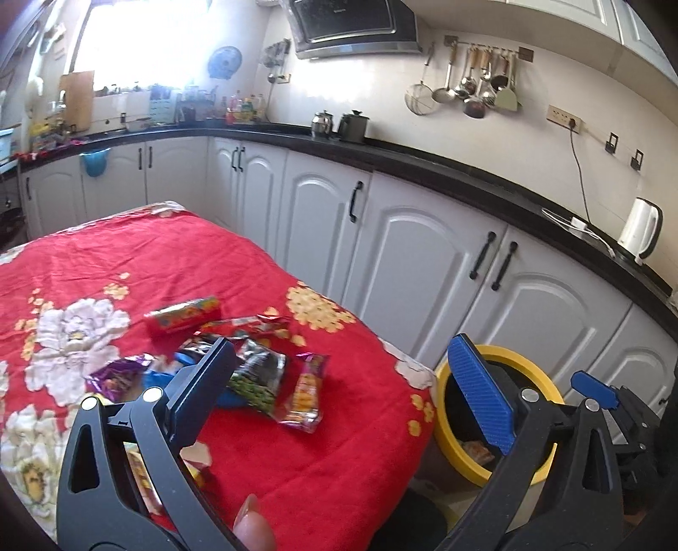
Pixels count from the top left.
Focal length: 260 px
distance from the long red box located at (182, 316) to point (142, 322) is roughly 6.4 centimetres
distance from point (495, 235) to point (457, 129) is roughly 72.7 centimetres
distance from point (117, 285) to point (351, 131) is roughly 121.4 centimetres
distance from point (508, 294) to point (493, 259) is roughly 9.4 centimetres
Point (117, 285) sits 27.1 centimetres from the camera.
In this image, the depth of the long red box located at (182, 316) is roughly 23.9 centimetres.
